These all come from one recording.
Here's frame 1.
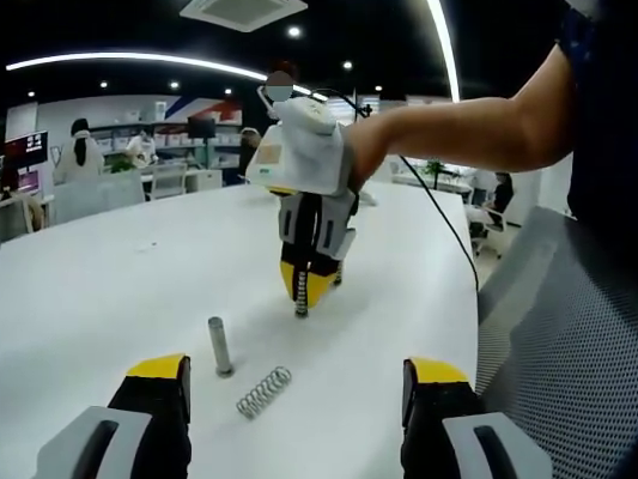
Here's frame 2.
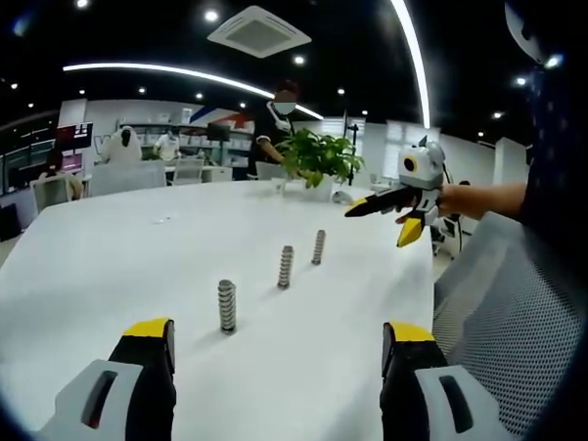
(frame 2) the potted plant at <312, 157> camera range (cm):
83.9
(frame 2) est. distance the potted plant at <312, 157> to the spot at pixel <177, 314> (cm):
78.0
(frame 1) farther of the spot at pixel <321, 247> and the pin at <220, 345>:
spot at pixel <321, 247>
